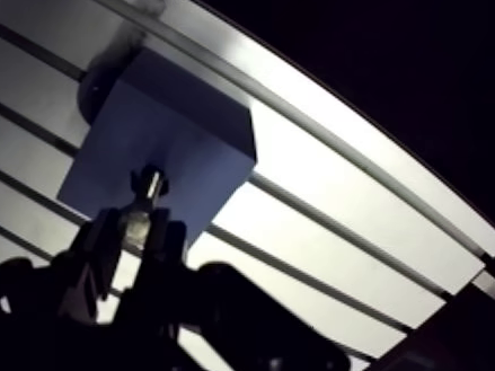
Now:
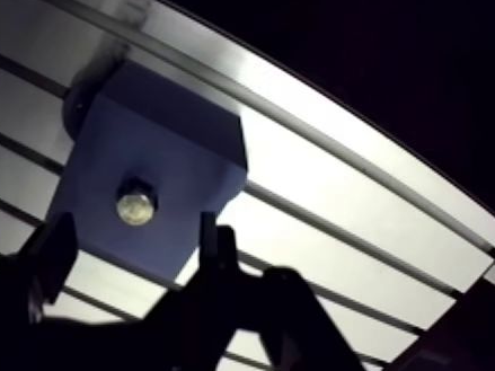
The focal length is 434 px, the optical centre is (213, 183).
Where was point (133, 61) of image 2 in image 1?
[150, 49]
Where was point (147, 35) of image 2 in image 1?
[164, 24]
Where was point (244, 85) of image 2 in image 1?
[255, 78]
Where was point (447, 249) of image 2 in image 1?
[440, 251]
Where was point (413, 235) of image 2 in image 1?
[408, 235]
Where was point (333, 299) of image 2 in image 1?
[326, 292]
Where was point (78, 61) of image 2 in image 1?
[95, 45]
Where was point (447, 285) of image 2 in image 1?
[438, 286]
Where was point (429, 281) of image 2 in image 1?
[421, 281]
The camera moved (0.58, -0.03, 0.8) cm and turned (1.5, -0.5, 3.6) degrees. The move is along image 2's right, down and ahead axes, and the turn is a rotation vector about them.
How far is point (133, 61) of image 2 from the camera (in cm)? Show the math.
Match in image 1: (150, 49)
Lens distortion: too large to triangulate
Depth by eye ≈ 23.5 cm
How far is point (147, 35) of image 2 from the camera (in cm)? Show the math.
Match in image 1: (164, 24)
Lens distortion: too large to triangulate
Depth by eye ≈ 23.4 cm
